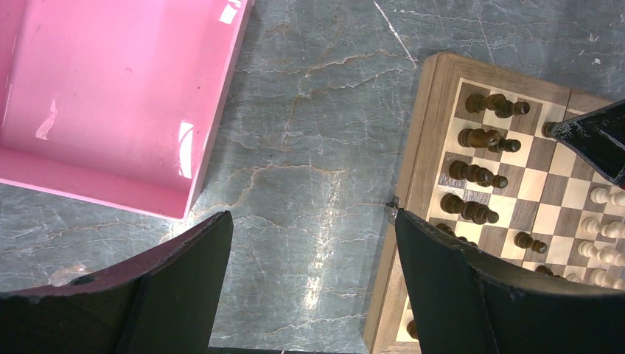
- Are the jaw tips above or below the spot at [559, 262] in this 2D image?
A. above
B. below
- A. above
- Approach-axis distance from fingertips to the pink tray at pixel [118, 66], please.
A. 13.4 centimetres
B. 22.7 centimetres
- A. 13.4 centimetres
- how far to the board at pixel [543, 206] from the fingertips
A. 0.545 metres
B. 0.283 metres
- B. 0.283 metres
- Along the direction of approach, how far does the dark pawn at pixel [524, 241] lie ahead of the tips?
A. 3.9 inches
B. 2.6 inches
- B. 2.6 inches
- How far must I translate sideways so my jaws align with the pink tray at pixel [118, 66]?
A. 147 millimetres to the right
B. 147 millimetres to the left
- B. 147 millimetres to the left
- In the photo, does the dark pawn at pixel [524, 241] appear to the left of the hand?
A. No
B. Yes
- A. No
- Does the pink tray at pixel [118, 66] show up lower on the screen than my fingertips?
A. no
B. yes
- A. no
